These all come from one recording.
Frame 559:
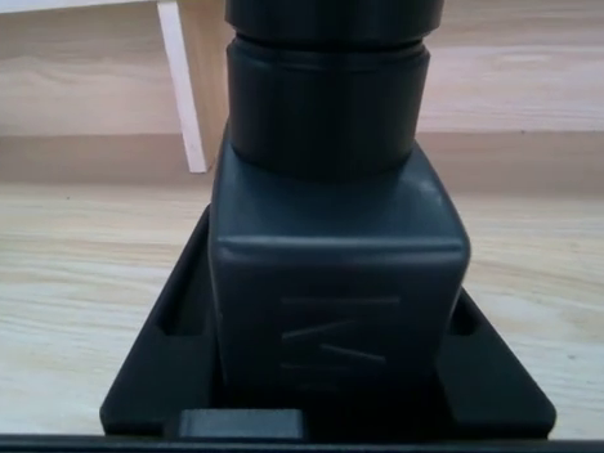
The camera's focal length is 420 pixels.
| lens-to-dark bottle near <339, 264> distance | 6 centimeters. |
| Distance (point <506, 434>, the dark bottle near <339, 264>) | 4 centimeters. |
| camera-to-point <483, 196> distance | 35 centimeters. |
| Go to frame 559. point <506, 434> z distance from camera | 7 centimeters. |
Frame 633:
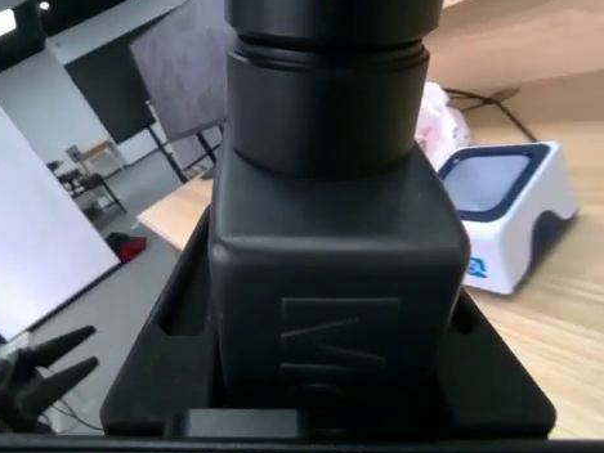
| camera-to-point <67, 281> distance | 331 centimeters. |
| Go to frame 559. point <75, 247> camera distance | 32 centimeters. |
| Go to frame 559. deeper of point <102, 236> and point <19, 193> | Point <19, 193>. |
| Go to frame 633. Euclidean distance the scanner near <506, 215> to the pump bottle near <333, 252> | 28 centimeters. |
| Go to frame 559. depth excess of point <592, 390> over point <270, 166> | 14 centimeters. |
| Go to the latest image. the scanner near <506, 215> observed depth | 30 centimeters. |
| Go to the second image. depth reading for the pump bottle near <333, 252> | 6 centimeters. |
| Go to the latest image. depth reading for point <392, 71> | 6 centimeters. |
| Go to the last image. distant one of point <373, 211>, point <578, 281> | Point <578, 281>. |
